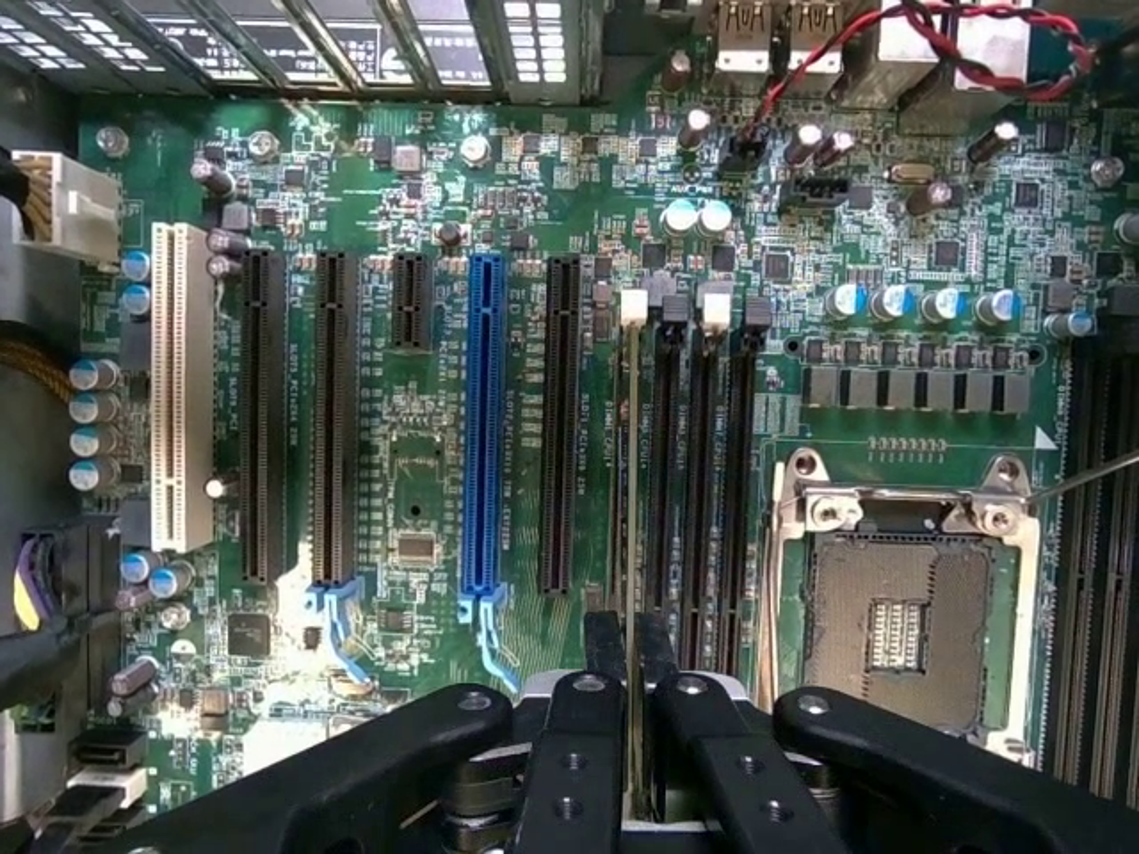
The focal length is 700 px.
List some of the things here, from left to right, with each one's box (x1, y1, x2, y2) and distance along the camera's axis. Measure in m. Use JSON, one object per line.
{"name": "white power connector", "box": [12, 149, 123, 265], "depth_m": 0.171}
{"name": "green motherboard", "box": [82, 80, 1132, 810], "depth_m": 0.190}

